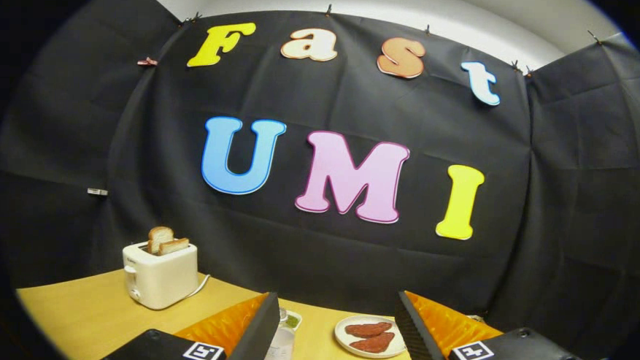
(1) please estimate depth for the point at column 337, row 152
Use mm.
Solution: about 769 mm
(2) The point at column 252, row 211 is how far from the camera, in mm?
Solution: about 776 mm
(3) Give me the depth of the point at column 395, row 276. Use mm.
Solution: about 704 mm
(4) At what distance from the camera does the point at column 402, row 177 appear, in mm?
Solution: about 743 mm
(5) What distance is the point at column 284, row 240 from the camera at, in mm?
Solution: about 753 mm
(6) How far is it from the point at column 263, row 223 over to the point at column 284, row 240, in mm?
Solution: about 95 mm
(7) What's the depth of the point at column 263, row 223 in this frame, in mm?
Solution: about 767 mm
